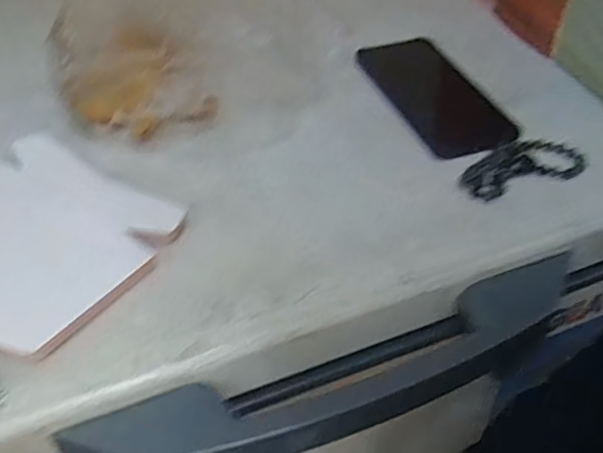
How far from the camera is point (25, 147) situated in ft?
1.55

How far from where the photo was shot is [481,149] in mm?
494

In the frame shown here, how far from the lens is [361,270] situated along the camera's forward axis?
16.16 inches

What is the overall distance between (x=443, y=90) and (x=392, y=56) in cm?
7.6

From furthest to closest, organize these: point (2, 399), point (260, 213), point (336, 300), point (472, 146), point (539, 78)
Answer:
point (539, 78)
point (472, 146)
point (260, 213)
point (336, 300)
point (2, 399)

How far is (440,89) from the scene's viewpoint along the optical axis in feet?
1.79

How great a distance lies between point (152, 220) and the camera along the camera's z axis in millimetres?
424

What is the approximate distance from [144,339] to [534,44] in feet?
1.57

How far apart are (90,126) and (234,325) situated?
22.2 centimetres

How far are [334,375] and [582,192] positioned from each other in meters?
0.23

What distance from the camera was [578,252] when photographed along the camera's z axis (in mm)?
450

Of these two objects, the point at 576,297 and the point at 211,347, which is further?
the point at 576,297

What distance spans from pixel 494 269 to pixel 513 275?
0.76 inches

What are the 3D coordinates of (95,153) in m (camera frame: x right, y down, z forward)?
(-0.157, -0.056, 0.480)

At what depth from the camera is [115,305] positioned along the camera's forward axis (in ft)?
1.25

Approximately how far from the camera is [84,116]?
49.4 centimetres

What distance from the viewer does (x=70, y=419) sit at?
342 millimetres

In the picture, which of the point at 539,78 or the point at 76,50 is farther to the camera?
the point at 539,78

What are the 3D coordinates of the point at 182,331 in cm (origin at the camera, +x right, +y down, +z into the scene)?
(-7.0, 6.2, 37.0)

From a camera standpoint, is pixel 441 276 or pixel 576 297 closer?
pixel 441 276

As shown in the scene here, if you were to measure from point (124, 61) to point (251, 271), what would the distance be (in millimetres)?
195

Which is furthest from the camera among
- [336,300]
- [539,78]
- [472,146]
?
[539,78]

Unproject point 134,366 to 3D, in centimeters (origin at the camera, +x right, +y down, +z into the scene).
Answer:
(-9.4, 7.8, 35.2)
